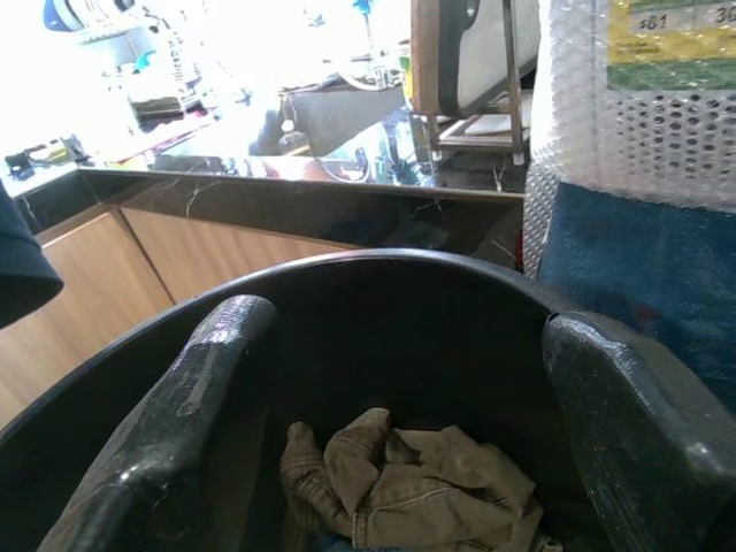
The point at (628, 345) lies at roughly 2.9 in from the camera.
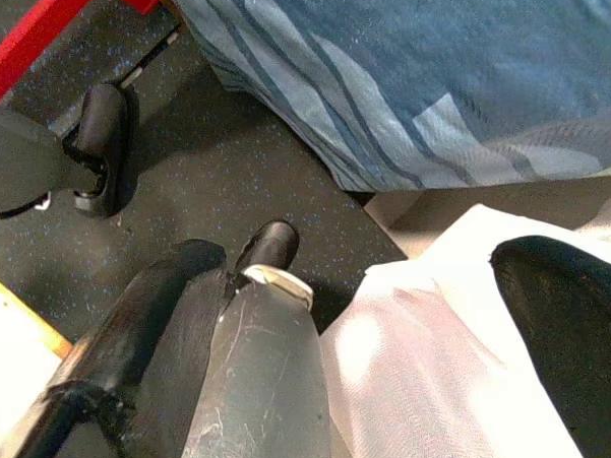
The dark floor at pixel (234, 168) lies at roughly 24.2 in from the camera.
